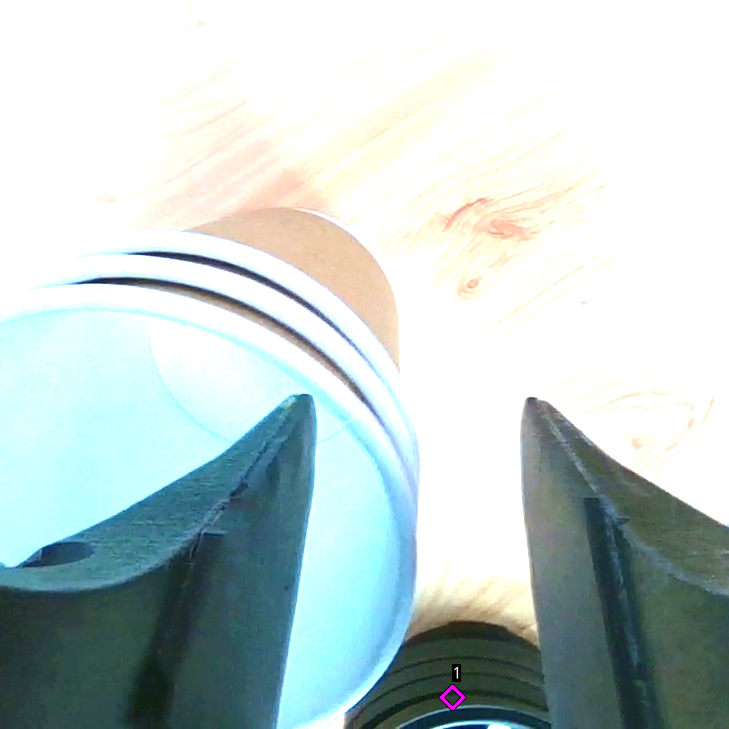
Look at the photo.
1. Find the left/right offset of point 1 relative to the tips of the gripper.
right 0.4 in
